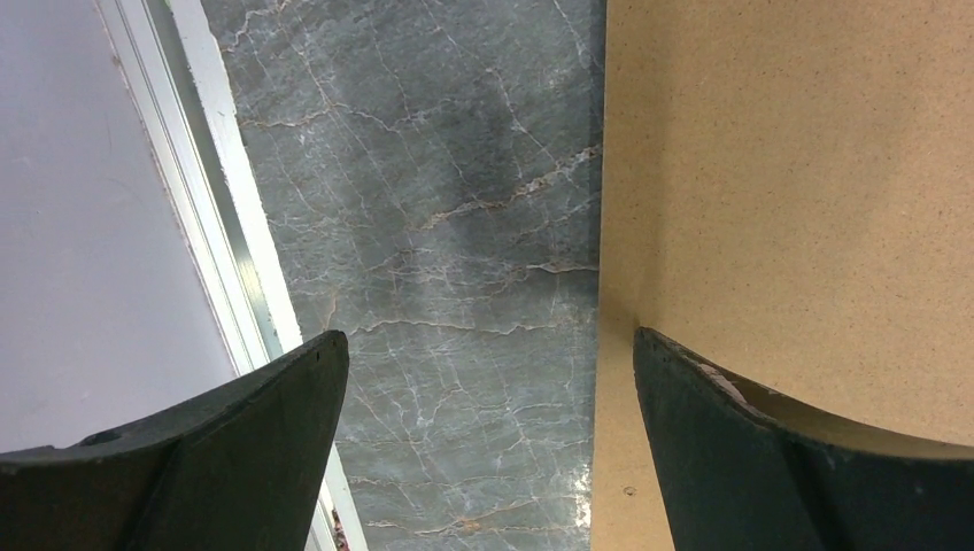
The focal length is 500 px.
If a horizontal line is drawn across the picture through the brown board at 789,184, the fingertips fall below it.
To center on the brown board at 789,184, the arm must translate right.
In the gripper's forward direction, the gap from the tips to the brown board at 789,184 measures 18 millimeters.
